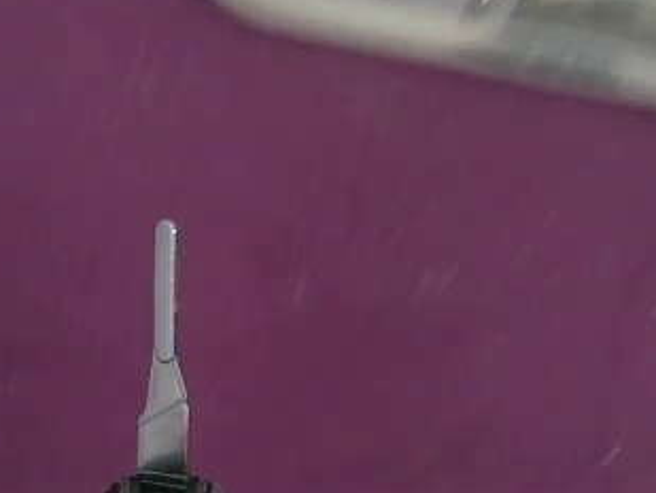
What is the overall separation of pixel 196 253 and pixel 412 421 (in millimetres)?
83

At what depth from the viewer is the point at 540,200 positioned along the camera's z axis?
25.6 cm

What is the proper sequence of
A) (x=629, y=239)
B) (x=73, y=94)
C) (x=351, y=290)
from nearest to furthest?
(x=73, y=94), (x=351, y=290), (x=629, y=239)

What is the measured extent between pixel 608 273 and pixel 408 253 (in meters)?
0.06

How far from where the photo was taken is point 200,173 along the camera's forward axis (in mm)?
230

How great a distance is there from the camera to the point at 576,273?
261 mm

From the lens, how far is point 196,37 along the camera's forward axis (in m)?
0.23

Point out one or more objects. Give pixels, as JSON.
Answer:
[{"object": "thin silver instrument", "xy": [164, 313]}]

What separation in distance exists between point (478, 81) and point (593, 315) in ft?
0.26

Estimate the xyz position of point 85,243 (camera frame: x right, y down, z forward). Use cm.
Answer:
(-6.6, -0.1, 22.2)

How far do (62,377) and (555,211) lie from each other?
0.15 m

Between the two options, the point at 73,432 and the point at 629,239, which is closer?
the point at 73,432

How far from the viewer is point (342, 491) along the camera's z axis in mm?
246

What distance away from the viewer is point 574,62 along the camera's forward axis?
255 mm

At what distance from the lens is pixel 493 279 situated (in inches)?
10.01

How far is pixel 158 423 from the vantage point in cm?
14.1

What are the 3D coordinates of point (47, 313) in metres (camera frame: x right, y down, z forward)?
(-0.077, 0.018, 0.220)

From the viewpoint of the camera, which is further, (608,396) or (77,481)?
(608,396)
